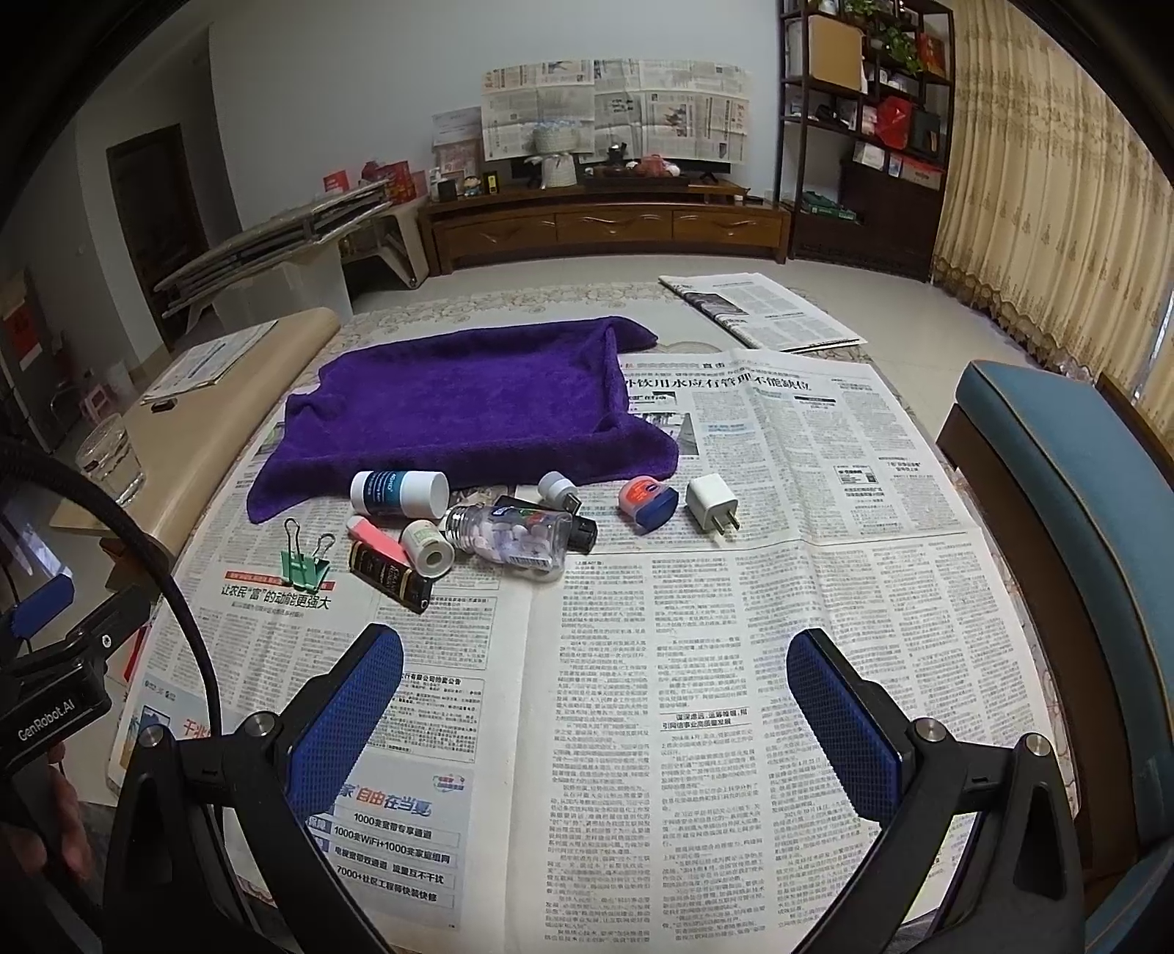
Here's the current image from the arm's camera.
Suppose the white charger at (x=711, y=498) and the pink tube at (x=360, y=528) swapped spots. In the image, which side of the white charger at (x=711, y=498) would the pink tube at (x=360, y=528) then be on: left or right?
Right

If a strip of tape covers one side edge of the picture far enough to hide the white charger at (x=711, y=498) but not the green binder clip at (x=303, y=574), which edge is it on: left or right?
Right

